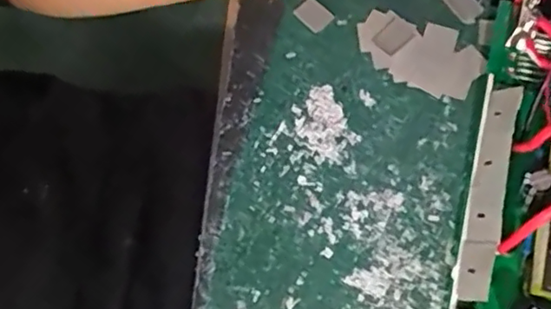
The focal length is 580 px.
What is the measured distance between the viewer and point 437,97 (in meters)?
0.369

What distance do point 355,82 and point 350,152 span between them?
0.048 metres

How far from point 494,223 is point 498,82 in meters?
0.093

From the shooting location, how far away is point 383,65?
0.378m

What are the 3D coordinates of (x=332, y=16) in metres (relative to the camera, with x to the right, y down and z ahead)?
(0.039, -0.093, 0.390)

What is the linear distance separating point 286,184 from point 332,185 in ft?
0.093

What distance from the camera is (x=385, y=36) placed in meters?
0.382

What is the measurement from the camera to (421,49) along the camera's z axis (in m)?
0.378

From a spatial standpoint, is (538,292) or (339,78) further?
(339,78)

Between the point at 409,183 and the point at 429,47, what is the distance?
3.73 inches

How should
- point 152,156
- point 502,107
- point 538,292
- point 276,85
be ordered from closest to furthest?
1. point 538,292
2. point 502,107
3. point 276,85
4. point 152,156

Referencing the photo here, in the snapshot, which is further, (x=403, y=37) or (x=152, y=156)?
(x=152, y=156)

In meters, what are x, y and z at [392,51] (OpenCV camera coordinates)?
(0.077, -0.067, 0.377)

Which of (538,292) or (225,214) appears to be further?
(225,214)

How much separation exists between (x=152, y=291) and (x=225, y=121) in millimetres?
246

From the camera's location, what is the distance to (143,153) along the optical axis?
1.929 ft

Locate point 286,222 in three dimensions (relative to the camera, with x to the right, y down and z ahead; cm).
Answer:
(0.7, 4.1, 35.1)

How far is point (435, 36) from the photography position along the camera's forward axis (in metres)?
0.381

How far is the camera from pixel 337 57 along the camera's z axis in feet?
1.262

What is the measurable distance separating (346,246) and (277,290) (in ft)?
0.157

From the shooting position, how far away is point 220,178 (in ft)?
1.195

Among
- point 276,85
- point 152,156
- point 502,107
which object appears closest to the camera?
point 502,107

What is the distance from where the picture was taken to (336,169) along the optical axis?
360mm
